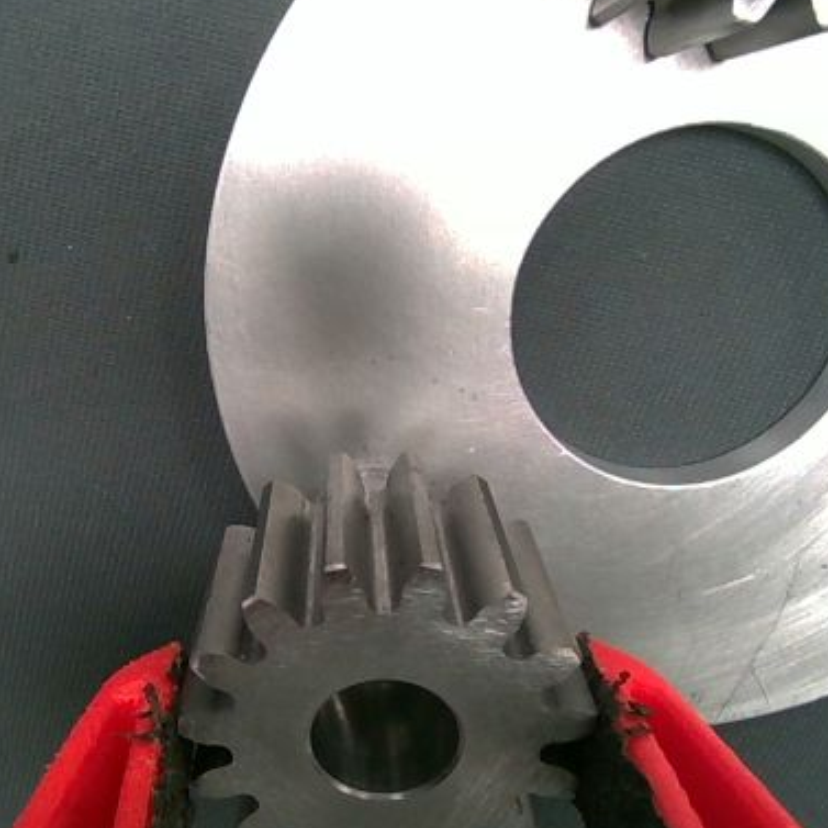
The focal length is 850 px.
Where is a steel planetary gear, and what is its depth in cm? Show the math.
Location: (385, 677)
Edge pixels: (203, 620), (585, 731)
Span in pixels = √((585 - 203)² + (731 - 620)²) = 398 px
True span ≈ 4.0 cm
Distance from the camera = focal length × true span / span in pixels = 850 × 4.0 / 398 = 8.5 cm
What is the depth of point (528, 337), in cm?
12.7
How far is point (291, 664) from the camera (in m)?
0.082
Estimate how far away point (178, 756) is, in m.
0.084
